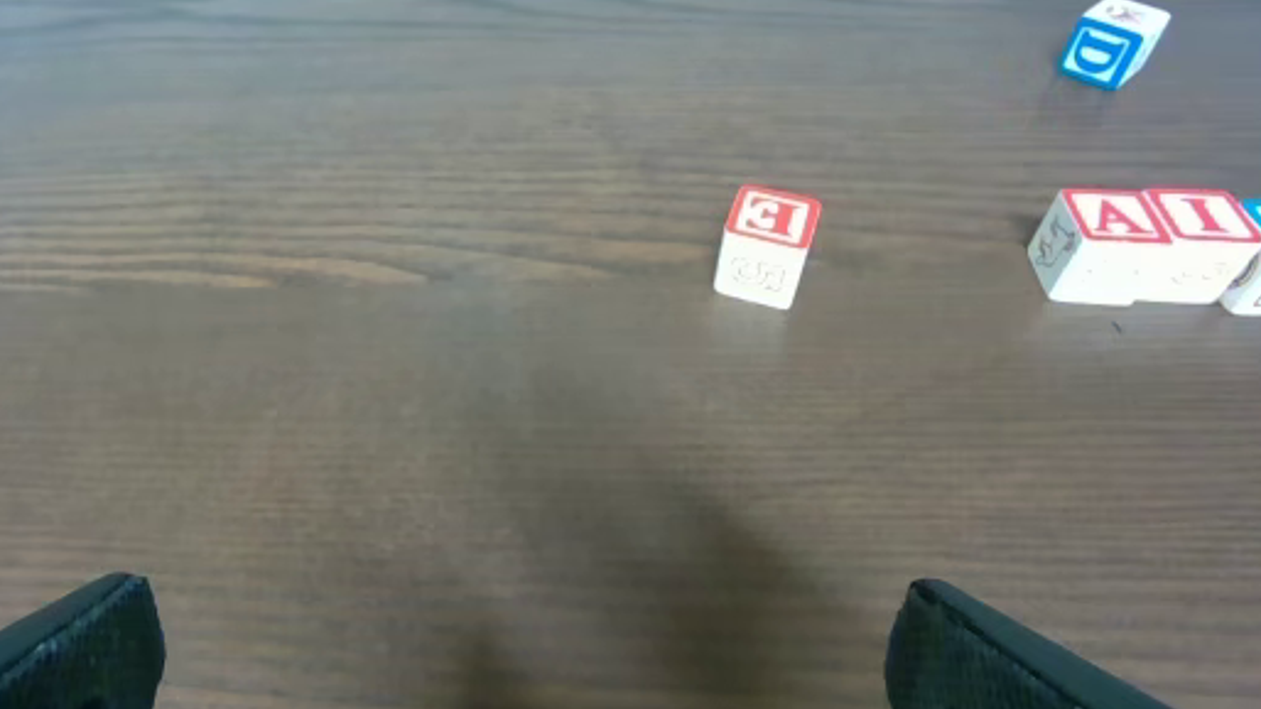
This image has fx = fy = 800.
If you kept only the pixel columns with index below width / 2, would the blue-lettered block @ 1119,28 still be visible? -> No.
In this photo, which edge of the white block @ 771,224 faces toward the blue-lettered block @ 1119,28: right or left? -> Right.
Cropping in from just one edge, from which edge, bottom or top, would the white block @ 771,224 survive longer than the blue-lettered block @ 1119,28? -> Top.
